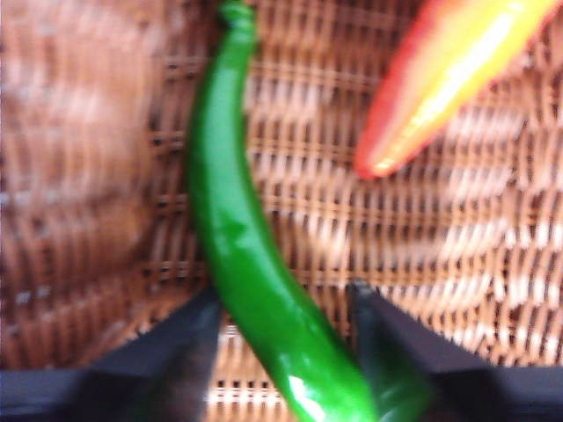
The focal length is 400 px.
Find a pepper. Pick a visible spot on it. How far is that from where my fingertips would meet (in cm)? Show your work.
Where the fingertips would meet: at (287, 292), depth ≈ 13.3 cm
Pepper: at (460, 41), depth ≈ 10.9 cm
Forward = object depth − fingertip depth = 10.9 − 13.3 = -2.4 cm
Right of the fingertips ≈ 4.7 cm
Down from the fingertips ≈ -7.3 cm
Straight-line distance = √(forward² + right² + down²) = √((-2.4)² + 4.7² + (-7.3)²) = 9.0 cm
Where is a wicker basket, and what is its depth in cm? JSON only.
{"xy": [456, 236], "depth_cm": 14.4}
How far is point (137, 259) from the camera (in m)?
0.12
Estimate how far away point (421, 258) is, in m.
0.14
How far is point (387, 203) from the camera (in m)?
0.14
